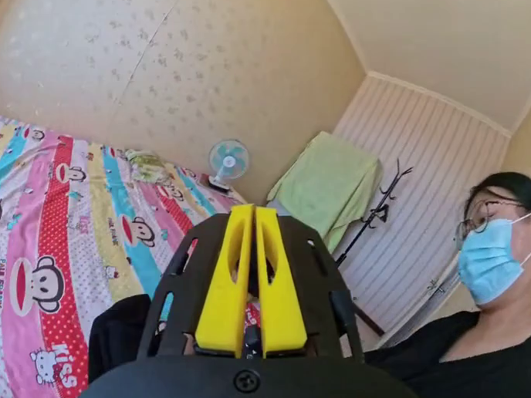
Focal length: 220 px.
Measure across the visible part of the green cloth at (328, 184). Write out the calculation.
Actual span: about 100.3 cm
Opposite edges: (297, 159), (363, 213)
Span in the image = sqrt((363 - 297)^2 + (213 - 159)^2) = 85 px
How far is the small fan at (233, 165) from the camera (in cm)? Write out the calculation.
Actual span: about 32.6 cm
Opposite edges: (209, 165), (248, 165)
Span in the image = 248 - 209 = 39 px
Depth = focal length * actual span / span in the image = 220 * 32.6 / 39 = 183.9 cm
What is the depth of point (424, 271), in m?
1.930
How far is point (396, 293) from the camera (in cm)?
209.7
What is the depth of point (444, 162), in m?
1.862
